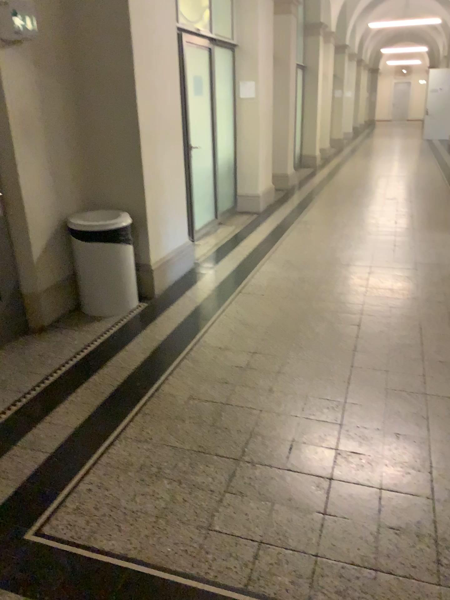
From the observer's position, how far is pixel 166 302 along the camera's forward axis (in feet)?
13.1

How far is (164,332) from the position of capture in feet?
11.4

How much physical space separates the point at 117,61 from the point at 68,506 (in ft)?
9.78

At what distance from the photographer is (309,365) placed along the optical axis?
2.99 meters

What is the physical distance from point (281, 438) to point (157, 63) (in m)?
3.03

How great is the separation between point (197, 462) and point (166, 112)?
9.63 ft

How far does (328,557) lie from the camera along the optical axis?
1.74 meters

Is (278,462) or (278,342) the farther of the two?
(278,342)

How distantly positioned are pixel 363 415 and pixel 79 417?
4.74ft

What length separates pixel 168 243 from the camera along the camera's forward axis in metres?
4.41

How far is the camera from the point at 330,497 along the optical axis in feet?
6.57

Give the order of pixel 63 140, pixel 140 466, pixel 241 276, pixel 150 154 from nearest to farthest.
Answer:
pixel 140 466 < pixel 63 140 < pixel 150 154 < pixel 241 276

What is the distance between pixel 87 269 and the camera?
3689 mm

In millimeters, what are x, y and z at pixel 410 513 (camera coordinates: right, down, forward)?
(714, 844, 1911)

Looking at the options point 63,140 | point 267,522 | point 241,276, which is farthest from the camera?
point 241,276

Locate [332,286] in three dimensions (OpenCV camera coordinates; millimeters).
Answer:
(924, -63, 4230)

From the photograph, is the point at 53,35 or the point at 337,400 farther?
the point at 53,35

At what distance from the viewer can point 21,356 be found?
321cm

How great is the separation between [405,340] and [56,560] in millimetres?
2429

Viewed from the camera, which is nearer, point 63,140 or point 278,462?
point 278,462

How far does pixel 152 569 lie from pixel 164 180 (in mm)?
3145

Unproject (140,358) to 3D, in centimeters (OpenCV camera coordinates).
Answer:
(-52, 41, 313)

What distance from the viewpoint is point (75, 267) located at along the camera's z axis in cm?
376
